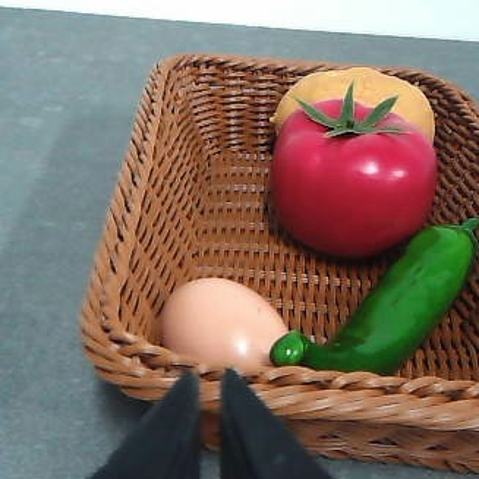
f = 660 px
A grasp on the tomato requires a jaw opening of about 79 millimeters.
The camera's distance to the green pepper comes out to 276 millimeters.
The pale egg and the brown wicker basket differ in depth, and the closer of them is the pale egg.
